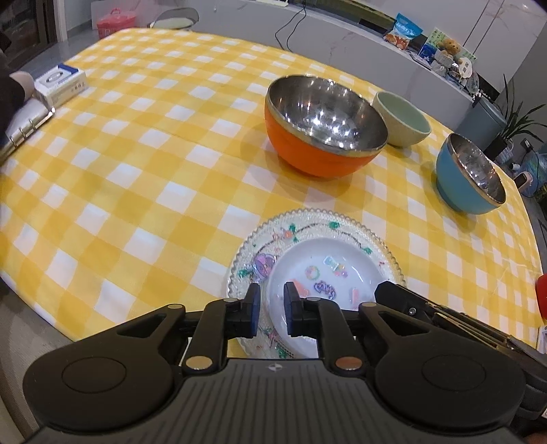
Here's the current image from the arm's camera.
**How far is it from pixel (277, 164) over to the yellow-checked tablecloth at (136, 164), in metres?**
0.147 m

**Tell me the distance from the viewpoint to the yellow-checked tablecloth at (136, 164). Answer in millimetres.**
224 mm

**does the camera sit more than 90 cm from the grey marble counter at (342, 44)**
Yes

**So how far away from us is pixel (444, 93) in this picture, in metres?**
1.223 m

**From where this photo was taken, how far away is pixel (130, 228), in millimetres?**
192 mm

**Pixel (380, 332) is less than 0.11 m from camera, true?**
Yes

